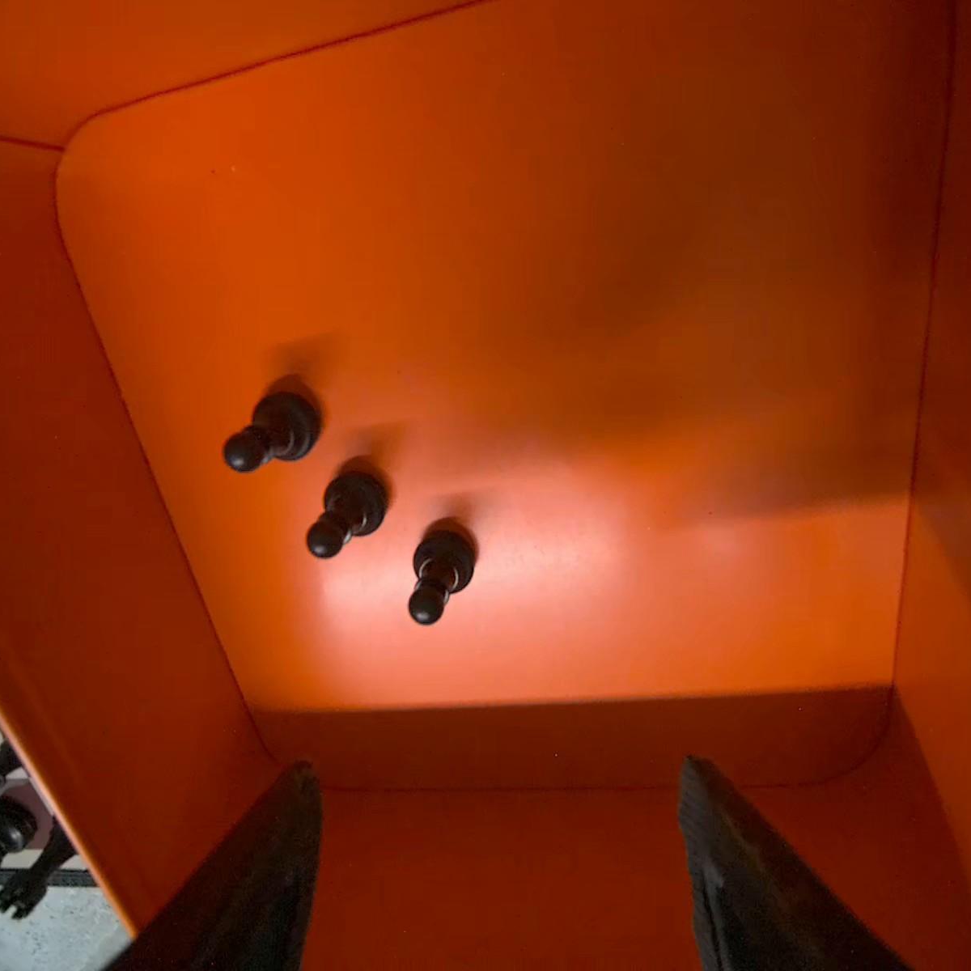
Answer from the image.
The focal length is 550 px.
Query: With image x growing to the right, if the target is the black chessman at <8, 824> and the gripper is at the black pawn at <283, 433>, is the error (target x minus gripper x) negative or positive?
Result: Negative.
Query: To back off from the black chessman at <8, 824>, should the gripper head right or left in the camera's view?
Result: Right.
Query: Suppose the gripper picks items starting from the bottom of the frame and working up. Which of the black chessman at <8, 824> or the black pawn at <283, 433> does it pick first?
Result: The black chessman.
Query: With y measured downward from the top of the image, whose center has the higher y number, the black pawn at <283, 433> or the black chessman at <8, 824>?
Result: The black chessman.
